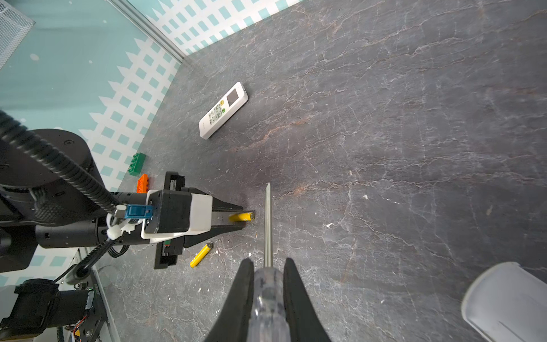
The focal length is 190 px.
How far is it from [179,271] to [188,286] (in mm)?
37

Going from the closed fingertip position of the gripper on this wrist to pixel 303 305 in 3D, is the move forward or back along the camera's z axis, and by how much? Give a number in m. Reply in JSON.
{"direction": "back", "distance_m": 0.034}

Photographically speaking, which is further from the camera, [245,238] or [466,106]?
[245,238]

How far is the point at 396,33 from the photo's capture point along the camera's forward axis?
0.812 ft

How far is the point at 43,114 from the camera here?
569 mm

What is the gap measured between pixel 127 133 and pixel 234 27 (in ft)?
1.756

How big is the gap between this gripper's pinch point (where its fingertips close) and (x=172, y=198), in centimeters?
10.6

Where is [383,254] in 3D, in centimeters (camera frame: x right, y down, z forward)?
(10.4, 7.7, 17.4)

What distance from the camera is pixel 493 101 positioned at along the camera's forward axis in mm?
168

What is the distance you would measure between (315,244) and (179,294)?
0.785ft

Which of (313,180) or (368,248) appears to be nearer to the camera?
(368,248)

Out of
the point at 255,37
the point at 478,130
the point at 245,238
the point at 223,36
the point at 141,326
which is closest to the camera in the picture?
the point at 478,130

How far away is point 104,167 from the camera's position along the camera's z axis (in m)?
0.690

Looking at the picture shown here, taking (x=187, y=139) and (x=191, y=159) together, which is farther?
(x=187, y=139)

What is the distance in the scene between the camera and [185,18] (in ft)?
2.082

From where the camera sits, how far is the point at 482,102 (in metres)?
0.172

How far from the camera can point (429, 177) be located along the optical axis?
0.175 metres

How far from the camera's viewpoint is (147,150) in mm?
628

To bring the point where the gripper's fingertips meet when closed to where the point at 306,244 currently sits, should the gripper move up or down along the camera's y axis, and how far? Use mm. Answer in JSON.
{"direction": "down", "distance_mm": 35}

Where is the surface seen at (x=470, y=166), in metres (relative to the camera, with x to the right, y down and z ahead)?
(0.170, 0.002, 0.161)

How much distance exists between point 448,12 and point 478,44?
5.9 centimetres

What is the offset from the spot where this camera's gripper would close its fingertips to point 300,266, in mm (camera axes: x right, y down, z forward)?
(36, 56, 117)

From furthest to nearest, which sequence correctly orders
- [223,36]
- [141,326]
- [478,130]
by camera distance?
[223,36] → [141,326] → [478,130]

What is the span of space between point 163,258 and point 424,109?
316mm

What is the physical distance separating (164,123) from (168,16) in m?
0.352

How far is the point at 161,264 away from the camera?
0.683 ft

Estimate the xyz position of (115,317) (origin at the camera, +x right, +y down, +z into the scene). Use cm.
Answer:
(-30.6, 28.8, 38.2)
